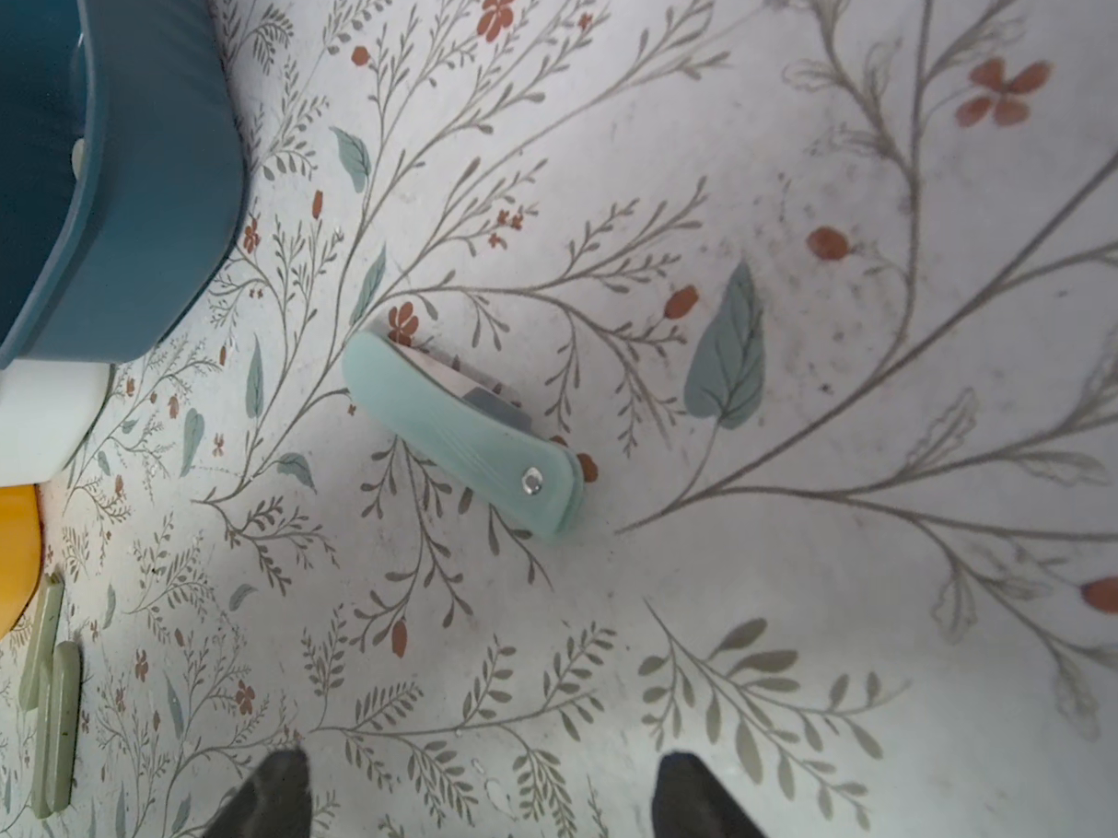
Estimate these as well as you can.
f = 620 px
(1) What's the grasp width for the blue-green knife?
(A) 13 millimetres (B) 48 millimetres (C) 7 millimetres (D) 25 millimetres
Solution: (D) 25 millimetres
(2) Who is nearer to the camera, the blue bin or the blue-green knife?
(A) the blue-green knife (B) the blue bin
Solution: (A) the blue-green knife
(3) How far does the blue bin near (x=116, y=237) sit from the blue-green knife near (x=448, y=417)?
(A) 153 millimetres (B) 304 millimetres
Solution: (A) 153 millimetres
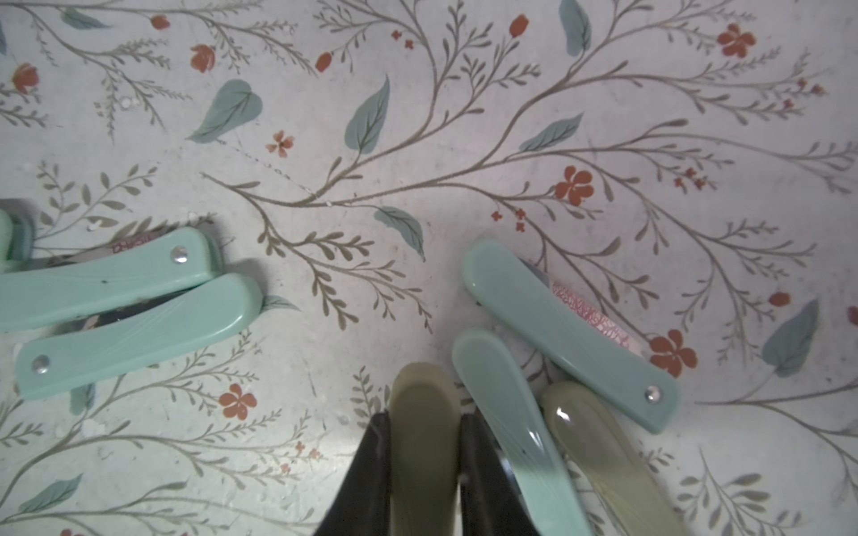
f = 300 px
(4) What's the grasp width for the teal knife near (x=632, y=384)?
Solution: 20 millimetres
